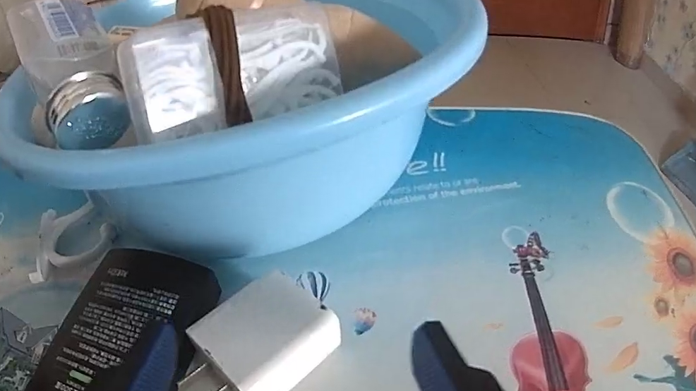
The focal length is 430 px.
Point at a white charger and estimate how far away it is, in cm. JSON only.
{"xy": [277, 342], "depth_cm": 14.3}
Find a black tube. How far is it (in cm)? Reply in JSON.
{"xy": [118, 322], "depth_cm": 15.9}
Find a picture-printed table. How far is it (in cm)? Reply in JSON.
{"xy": [545, 188], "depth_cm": 21.1}
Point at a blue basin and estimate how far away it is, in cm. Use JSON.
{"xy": [298, 188], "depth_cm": 15.4}
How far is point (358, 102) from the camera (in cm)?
11.4
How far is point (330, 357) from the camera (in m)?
0.163
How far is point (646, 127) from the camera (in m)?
1.032
